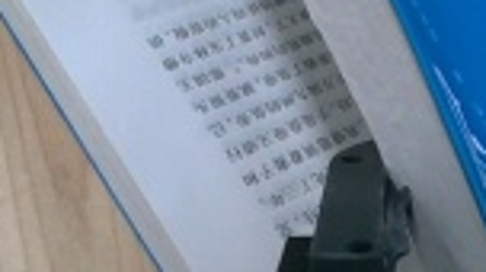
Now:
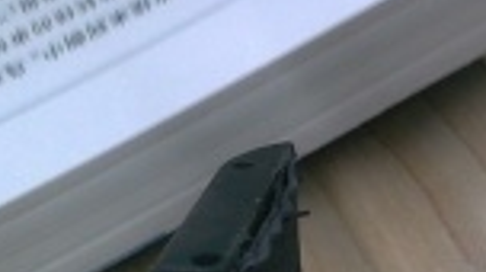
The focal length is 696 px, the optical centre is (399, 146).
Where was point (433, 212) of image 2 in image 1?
out of view
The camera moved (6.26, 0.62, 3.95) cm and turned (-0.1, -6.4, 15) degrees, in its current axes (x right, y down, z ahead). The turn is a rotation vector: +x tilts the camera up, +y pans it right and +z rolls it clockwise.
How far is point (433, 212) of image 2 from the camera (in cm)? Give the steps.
Match in image 1: out of view, so can't triangulate
Estimated depth ≈ 12.9 cm
